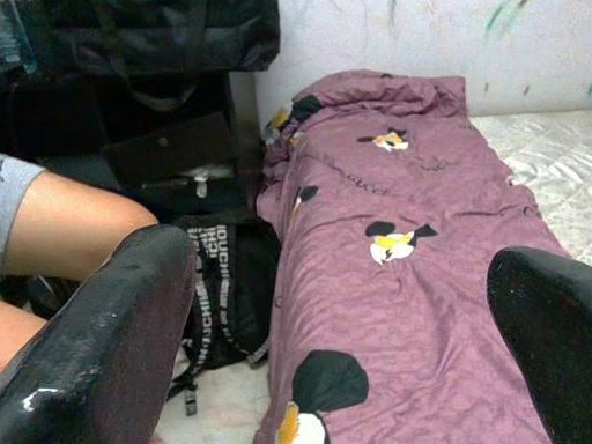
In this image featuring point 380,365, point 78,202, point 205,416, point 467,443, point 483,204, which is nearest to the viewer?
point 467,443

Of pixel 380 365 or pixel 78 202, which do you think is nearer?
pixel 380 365

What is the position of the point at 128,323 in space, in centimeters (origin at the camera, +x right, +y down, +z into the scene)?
(-2.3, 1.4, 6.7)

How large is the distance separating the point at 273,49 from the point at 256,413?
77.4cm

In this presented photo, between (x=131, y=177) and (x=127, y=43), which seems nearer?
(x=127, y=43)

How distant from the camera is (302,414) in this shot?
0.527 meters

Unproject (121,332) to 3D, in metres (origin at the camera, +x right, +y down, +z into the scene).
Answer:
(-0.024, 0.015, 0.065)

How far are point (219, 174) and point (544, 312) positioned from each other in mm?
1074

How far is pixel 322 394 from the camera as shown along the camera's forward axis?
0.537 meters

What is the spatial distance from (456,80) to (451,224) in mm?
620

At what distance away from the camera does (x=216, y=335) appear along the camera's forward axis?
1.088 meters

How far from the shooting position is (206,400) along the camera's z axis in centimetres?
104.6

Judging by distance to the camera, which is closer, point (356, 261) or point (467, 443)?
point (467, 443)

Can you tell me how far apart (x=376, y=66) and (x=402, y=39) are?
98 mm

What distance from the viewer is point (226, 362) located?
111.3cm

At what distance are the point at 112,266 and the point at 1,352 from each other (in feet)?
1.484

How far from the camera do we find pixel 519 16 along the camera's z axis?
1.263 meters

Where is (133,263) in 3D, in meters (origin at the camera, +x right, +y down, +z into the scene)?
(-0.027, 0.007, 0.080)

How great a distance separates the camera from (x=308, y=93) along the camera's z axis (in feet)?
4.312

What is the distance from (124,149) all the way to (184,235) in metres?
1.029

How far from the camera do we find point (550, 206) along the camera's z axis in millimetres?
889

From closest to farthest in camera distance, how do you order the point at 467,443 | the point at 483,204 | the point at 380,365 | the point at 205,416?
1. the point at 467,443
2. the point at 380,365
3. the point at 483,204
4. the point at 205,416

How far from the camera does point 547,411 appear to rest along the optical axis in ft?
0.262
